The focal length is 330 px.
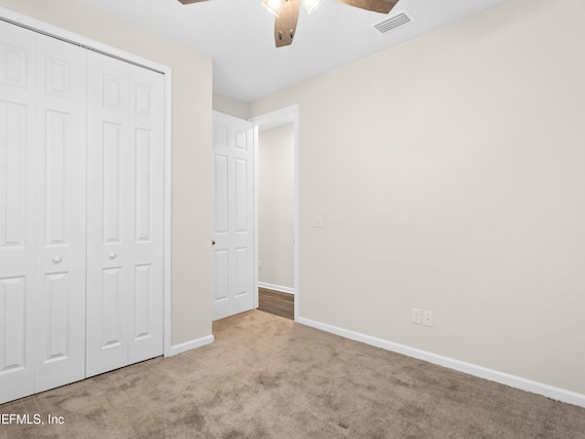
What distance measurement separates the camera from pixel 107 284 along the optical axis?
7.68ft

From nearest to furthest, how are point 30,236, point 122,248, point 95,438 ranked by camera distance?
point 95,438
point 30,236
point 122,248

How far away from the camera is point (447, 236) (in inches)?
101

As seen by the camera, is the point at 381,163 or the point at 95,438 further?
the point at 381,163

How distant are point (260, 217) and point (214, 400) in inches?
139

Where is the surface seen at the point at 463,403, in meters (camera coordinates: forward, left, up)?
(2.05, -1.05, -1.13)

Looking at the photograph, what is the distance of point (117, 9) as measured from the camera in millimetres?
2277

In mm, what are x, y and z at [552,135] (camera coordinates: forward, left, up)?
(2141, -1650, 536)

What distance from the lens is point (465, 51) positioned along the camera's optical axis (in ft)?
8.15

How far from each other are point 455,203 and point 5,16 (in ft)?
10.6

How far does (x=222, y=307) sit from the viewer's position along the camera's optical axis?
3.72 meters

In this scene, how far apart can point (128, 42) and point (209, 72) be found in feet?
2.36

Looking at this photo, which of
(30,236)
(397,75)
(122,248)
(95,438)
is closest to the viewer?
(95,438)

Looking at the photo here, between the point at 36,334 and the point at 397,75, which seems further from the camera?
the point at 397,75

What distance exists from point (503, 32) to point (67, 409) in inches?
146

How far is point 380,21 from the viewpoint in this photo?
8.08 ft

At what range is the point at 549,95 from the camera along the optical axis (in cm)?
215

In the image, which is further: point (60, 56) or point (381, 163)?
point (381, 163)

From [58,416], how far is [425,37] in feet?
11.9

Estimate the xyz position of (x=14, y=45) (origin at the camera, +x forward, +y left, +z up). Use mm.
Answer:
(1947, 1708, 1068)

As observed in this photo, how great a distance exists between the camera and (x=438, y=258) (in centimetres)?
262

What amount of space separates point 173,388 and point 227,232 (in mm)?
1924

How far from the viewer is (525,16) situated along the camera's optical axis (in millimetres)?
2241
